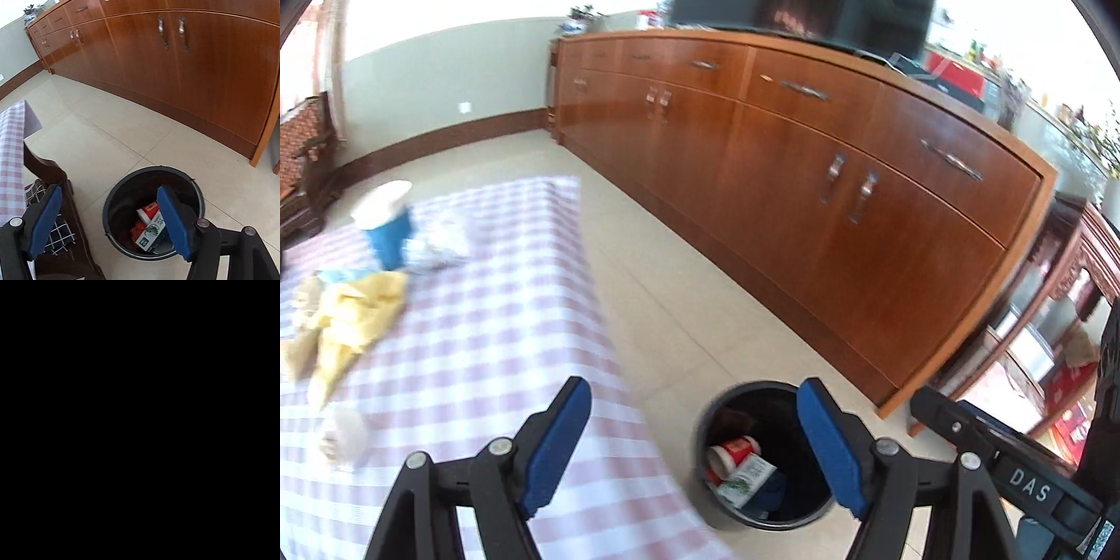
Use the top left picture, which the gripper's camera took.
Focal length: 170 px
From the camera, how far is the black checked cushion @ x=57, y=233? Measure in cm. 48.1 cm
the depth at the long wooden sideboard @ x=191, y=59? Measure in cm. 57.7 cm
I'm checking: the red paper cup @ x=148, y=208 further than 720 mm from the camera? no
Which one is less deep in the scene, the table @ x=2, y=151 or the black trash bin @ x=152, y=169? the table
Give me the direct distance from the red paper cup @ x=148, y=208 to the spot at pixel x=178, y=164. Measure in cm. 27.8 cm
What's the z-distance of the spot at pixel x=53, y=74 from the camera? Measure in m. 1.950 m
